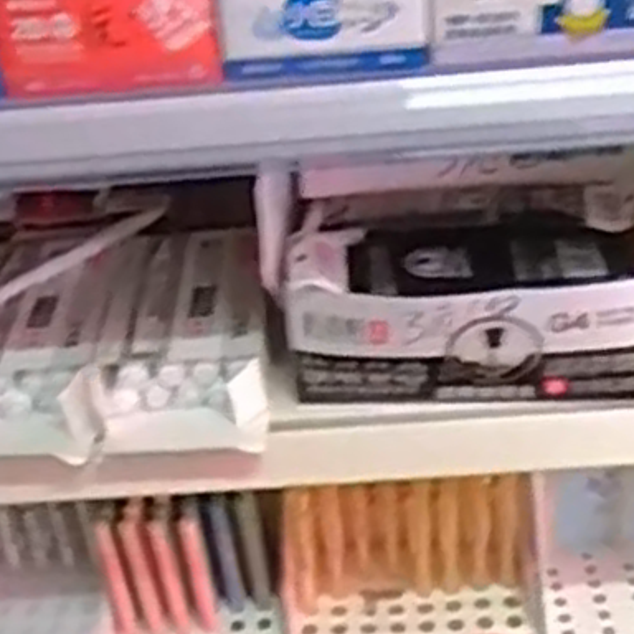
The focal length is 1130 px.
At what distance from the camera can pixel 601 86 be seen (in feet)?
1.68

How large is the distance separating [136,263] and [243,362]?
0.386ft

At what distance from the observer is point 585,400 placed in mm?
612

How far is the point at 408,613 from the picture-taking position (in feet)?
2.51

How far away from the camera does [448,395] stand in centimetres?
61.5

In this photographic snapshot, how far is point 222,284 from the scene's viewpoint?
0.66m

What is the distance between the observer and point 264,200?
1.899 feet

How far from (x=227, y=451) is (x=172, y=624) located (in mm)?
209

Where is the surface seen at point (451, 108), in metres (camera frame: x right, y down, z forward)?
(0.062, -0.096, 0.519)

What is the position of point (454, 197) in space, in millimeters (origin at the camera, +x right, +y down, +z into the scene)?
(76, -66, 621)

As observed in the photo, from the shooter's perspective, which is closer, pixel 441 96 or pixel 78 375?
pixel 441 96

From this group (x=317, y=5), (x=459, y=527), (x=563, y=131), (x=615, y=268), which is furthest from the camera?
(x=459, y=527)

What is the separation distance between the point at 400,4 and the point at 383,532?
1.329ft

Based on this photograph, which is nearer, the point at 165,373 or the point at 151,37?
the point at 151,37

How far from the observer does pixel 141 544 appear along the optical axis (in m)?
0.73

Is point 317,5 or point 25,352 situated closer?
point 317,5

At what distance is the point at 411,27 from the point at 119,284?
0.27 meters

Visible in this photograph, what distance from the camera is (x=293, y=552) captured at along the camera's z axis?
75.3 centimetres

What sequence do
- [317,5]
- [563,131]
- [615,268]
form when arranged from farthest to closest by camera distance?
[615,268]
[563,131]
[317,5]

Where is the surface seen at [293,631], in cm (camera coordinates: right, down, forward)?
(-1.6, 20.6, 75.4)

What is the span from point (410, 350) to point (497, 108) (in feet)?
0.46

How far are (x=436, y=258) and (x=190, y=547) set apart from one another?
0.27 meters

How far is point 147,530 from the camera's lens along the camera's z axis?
72.2 cm
